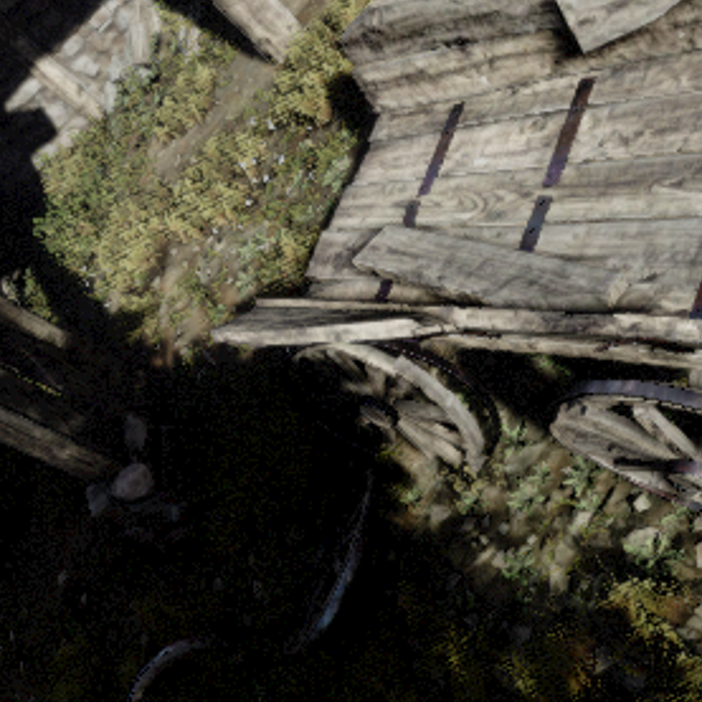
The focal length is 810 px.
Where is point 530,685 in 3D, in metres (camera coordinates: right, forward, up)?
(0.86, 3.83, -1.62)

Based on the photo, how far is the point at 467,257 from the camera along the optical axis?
12.9ft

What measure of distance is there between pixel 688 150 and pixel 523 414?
5.19ft

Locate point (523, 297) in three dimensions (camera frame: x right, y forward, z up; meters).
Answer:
(0.73, 3.54, 0.21)

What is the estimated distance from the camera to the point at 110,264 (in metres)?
7.65

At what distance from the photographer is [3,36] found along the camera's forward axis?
877cm

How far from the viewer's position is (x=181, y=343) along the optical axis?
6780mm

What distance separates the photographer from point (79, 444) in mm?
4897

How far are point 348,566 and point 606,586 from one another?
49.6 inches

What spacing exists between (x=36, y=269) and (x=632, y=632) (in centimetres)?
779

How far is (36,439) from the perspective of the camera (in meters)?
4.78

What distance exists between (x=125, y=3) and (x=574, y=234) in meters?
7.06

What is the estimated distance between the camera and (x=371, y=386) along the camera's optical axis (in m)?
4.29

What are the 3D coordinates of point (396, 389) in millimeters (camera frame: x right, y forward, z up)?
(240, 4420, -224)

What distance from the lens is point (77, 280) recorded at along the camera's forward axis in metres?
8.28

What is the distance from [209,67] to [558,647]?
671cm

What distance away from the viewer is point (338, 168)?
20.6 ft
